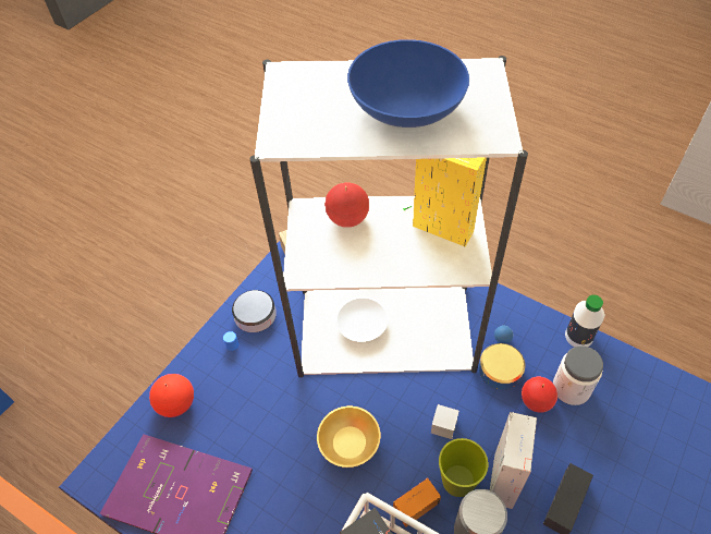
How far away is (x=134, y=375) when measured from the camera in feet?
7.353

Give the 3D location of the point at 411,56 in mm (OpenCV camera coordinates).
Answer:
(75, -286, 898)

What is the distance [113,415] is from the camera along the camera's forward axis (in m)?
2.160

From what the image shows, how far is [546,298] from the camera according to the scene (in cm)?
235.8

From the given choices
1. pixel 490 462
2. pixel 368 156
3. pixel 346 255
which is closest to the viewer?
pixel 368 156

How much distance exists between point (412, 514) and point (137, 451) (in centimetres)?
49.8

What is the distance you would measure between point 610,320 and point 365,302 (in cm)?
127.4

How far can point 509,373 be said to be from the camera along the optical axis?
1.246m

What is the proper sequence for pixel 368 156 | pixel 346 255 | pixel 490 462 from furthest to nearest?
pixel 490 462 → pixel 346 255 → pixel 368 156

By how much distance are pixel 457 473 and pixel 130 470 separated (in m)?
0.572

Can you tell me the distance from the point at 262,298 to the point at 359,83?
60.9cm

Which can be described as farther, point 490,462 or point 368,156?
point 490,462

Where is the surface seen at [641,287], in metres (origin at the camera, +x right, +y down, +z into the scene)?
(1.034, 0.073, 2.370)

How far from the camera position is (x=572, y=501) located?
1.100m

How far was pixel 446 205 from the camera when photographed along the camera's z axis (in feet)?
3.425

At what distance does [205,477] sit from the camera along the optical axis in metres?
1.180

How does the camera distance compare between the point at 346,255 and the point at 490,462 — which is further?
the point at 490,462

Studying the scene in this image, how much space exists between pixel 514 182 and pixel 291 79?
0.336m

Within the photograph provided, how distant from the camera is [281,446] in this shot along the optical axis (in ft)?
3.996

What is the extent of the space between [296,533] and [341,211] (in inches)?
21.20

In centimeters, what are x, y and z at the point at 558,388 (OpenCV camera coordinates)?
(37.6, 22.5, 123.0)

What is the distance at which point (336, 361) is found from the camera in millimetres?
1307
